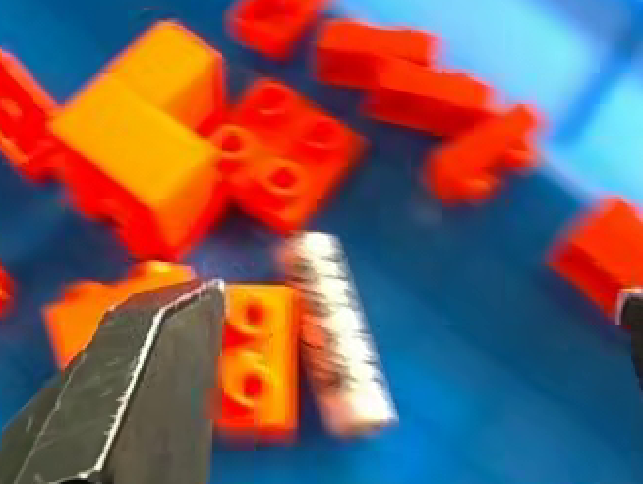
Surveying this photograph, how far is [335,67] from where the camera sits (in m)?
0.207

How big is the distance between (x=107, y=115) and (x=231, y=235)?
4.1 cm

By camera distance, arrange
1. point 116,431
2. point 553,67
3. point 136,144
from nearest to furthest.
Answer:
point 116,431
point 136,144
point 553,67

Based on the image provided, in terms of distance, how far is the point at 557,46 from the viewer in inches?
7.33

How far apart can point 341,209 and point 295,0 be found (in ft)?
0.193

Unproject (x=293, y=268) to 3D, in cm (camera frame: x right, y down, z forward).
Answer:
(-0.6, 0.6, 17.9)

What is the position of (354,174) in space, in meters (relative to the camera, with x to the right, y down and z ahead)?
(0.009, -0.017, 0.204)

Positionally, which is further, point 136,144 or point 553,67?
point 553,67

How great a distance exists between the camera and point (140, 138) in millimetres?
168

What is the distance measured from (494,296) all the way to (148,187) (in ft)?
0.288

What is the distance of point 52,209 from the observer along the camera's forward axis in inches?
7.55

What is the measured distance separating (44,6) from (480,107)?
121 mm

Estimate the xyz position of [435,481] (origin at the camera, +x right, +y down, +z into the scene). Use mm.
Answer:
(26, 54, 171)

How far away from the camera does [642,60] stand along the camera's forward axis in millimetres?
174

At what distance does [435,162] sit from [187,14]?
83mm

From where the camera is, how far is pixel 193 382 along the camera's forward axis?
0.292 ft

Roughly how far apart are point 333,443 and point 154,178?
70 mm

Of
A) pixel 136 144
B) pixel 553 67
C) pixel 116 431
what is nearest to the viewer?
pixel 116 431

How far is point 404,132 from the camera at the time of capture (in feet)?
0.688

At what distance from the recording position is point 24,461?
6.4 cm

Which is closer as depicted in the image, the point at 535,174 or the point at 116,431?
the point at 116,431

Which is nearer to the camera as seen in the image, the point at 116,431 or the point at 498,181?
the point at 116,431

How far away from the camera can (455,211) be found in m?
0.202
